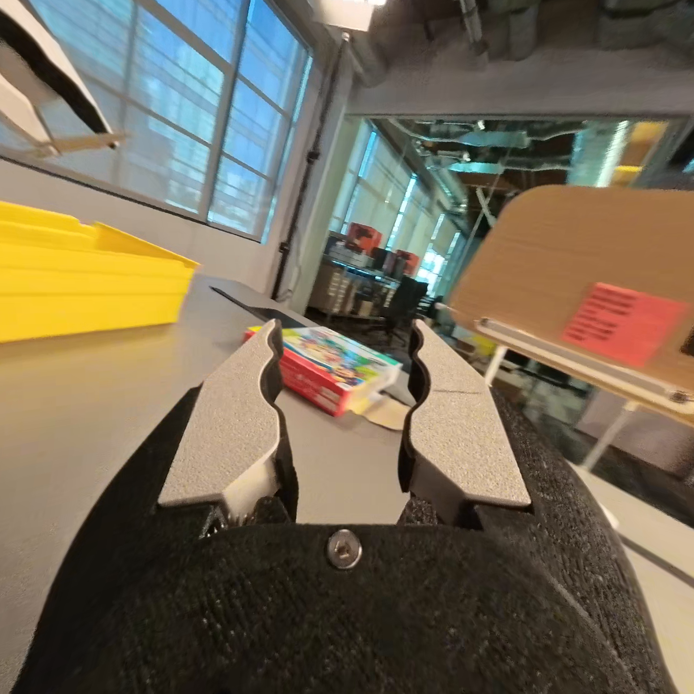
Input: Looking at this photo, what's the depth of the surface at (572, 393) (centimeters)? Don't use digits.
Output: four hundred ninety-eight centimetres
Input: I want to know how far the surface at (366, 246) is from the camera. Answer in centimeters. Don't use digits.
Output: four hundred twenty-eight centimetres
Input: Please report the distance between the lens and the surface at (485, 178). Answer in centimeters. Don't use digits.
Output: four hundred sixty-seven centimetres
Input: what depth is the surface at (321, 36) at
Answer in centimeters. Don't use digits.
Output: three hundred four centimetres
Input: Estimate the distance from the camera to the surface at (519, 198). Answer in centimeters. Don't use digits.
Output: forty-three centimetres
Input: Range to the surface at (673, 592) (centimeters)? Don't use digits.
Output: twenty-seven centimetres
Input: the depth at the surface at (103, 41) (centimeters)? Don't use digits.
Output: two hundred three centimetres
